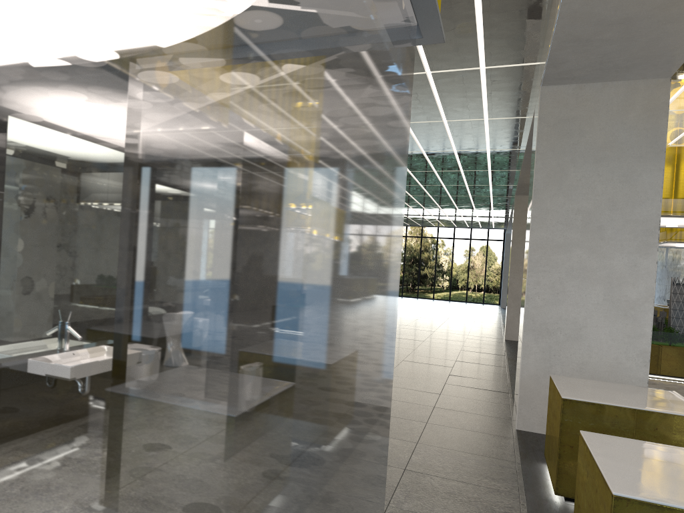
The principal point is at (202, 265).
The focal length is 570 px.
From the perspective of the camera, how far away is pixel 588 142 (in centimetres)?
855

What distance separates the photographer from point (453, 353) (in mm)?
16695

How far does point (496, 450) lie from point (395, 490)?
8.28ft

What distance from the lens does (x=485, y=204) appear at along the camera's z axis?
2905cm

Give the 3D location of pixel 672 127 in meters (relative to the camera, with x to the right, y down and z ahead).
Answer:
(10.37, -3.05, 12.59)

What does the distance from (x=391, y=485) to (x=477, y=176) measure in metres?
17.4

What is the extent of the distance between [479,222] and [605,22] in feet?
121

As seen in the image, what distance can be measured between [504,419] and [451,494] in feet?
13.3

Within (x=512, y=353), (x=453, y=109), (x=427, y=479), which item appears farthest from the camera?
(x=512, y=353)

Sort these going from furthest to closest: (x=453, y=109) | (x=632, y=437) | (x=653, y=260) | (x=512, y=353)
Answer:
(x=512, y=353), (x=453, y=109), (x=653, y=260), (x=632, y=437)

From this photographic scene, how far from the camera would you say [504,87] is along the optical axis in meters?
10.7

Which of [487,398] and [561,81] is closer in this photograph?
[561,81]

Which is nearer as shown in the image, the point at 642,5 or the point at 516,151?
the point at 642,5

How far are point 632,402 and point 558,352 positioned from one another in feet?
9.33

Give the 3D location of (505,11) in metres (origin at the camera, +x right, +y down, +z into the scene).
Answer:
(4.01, -3.37, 7.56)

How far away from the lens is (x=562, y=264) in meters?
8.69

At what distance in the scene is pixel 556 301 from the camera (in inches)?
343

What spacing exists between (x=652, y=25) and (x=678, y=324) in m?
13.8

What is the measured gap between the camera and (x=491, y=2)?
289 inches

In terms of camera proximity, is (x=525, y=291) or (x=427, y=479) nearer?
(x=427, y=479)

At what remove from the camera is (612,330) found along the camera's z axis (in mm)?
8386

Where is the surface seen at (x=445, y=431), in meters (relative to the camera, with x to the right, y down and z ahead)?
(3.61, 2.50, 8.54)

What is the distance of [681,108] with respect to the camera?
36.8 ft
